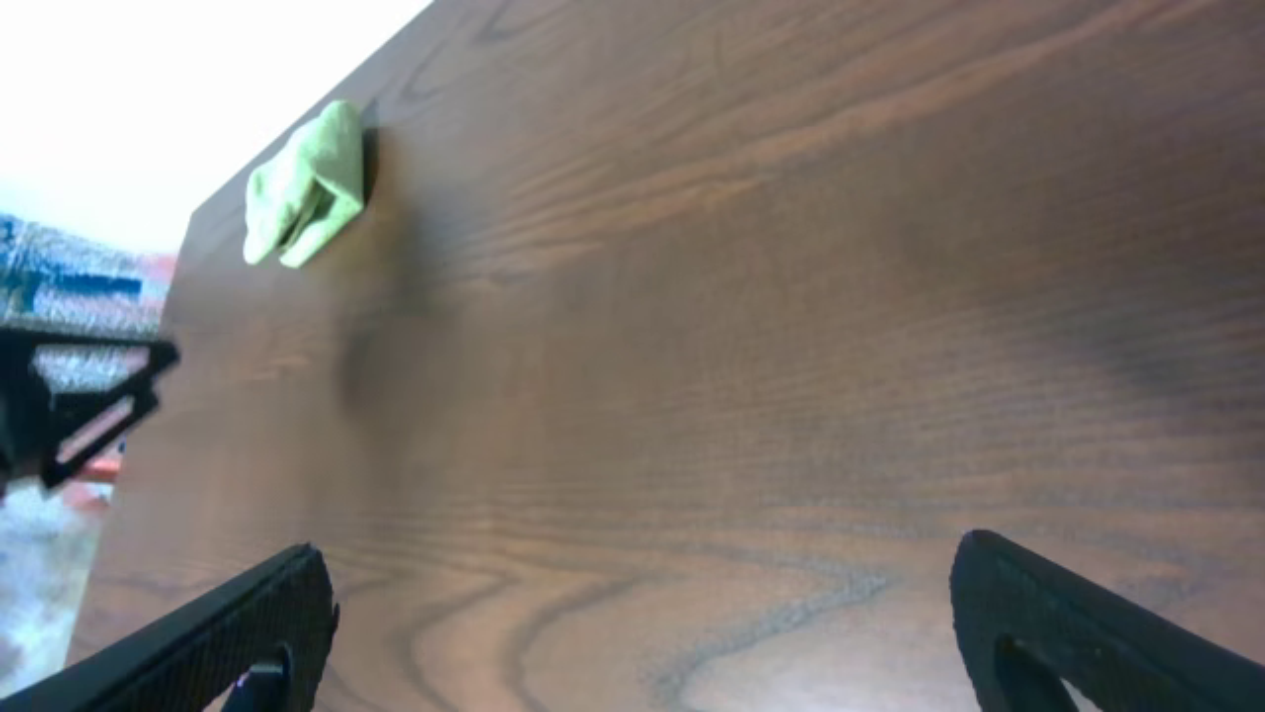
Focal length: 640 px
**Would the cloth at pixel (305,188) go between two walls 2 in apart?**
nope

